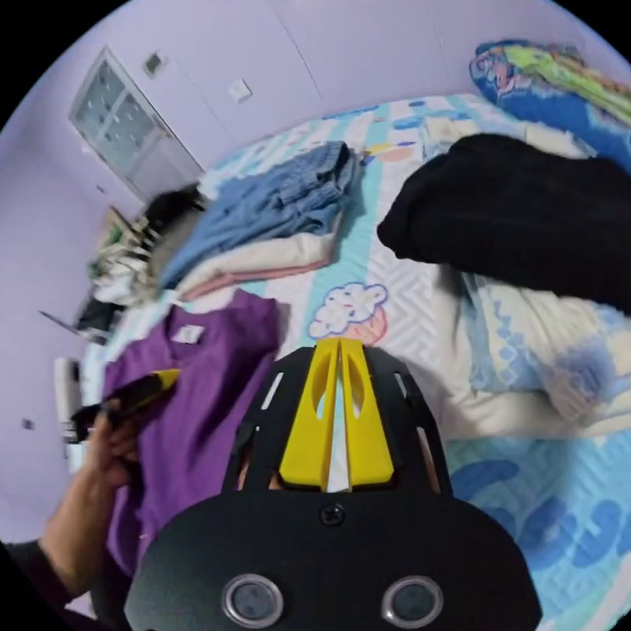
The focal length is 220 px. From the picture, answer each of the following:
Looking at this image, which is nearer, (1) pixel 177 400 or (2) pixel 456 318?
(2) pixel 456 318

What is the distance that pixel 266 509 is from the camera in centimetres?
4.1

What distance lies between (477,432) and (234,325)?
0.25 meters

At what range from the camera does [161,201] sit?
0.47 m

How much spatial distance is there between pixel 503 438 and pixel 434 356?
89mm

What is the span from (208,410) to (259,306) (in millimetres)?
133

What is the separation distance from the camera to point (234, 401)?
22.9cm

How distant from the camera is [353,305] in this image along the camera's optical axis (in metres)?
0.23

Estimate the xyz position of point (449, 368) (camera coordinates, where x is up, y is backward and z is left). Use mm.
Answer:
(-41, -157, -109)

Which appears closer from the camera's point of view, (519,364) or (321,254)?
(519,364)

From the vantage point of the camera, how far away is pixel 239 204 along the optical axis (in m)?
0.37

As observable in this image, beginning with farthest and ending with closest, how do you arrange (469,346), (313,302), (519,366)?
1. (313,302)
2. (469,346)
3. (519,366)

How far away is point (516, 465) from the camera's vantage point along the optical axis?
0.10 m

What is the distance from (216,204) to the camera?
0.46 m

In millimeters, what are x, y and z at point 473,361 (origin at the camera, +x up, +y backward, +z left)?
(-33, -146, -125)

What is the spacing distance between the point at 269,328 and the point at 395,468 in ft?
0.71

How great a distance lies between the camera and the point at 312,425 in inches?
2.76

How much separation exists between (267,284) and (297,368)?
0.24 meters

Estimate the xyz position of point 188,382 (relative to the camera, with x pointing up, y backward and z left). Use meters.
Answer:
(-0.088, -0.279, 0.181)

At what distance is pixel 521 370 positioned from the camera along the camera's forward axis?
0.311 ft

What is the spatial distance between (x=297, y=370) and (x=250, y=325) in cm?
15.8

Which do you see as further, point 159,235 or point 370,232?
point 159,235

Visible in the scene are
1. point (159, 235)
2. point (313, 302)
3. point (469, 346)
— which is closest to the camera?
point (469, 346)
